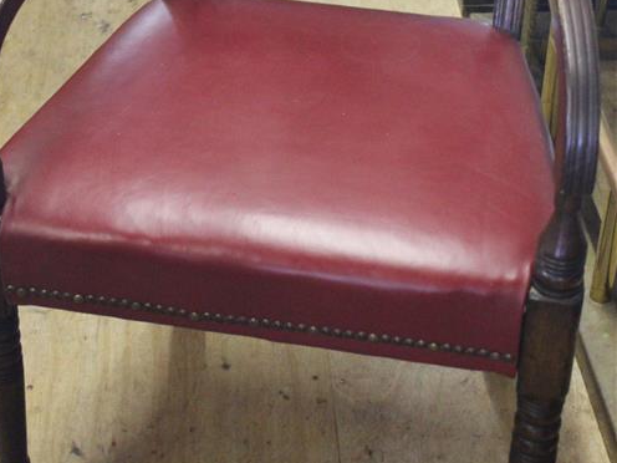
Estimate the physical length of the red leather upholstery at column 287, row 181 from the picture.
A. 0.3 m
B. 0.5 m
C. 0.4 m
B

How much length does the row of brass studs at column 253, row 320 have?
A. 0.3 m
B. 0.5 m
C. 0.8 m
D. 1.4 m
B

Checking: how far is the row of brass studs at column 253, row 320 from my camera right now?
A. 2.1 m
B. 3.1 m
A

